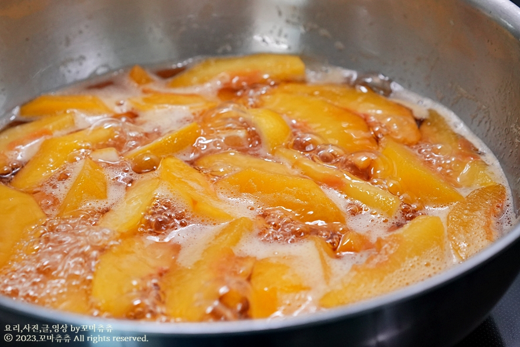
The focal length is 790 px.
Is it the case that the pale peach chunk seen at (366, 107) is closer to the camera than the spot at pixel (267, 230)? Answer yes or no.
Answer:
No.
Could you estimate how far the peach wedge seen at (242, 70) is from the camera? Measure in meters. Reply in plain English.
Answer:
The distance from the camera to the peach wedge seen at (242, 70) is 0.37m.
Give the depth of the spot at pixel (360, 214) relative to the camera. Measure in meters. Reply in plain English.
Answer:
The spot at pixel (360, 214) has a depth from the camera of 0.30m.
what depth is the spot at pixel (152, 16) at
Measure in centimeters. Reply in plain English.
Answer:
The distance between the lens and the spot at pixel (152, 16) is 38cm.
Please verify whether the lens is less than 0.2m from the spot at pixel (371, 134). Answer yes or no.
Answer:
No.
